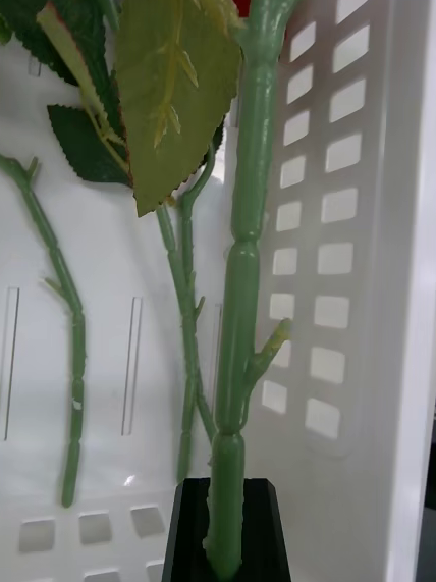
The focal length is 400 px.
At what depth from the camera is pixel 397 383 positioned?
0.155 metres

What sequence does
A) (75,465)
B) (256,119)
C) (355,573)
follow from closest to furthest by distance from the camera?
(256,119) < (355,573) < (75,465)

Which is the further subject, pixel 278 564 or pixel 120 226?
pixel 120 226

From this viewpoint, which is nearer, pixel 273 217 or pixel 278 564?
pixel 278 564

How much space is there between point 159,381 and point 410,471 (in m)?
0.126

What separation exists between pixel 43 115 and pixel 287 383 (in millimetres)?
183

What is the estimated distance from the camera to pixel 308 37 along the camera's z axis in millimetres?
218

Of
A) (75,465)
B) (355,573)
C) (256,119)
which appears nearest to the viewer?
(256,119)

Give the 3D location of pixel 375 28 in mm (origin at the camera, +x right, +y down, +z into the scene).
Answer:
(70, -116, 176)

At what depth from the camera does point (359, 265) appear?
0.176 m

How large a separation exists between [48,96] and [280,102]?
0.424 ft

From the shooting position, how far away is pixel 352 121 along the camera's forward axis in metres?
0.185

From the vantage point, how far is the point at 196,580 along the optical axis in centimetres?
7.5

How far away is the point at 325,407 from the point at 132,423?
10.0 cm

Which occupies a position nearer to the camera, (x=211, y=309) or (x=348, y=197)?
(x=348, y=197)

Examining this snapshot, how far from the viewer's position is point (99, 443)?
0.678ft

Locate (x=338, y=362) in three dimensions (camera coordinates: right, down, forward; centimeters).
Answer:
(5.5, 3.2, 18.2)

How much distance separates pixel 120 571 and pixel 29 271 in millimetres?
141

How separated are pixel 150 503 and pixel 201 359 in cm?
7.9

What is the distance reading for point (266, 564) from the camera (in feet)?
0.257

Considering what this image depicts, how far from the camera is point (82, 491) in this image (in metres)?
0.201

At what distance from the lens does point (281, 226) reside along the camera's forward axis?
22.7 cm

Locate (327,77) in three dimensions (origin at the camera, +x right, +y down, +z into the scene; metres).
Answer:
(0.056, -0.108, 0.202)
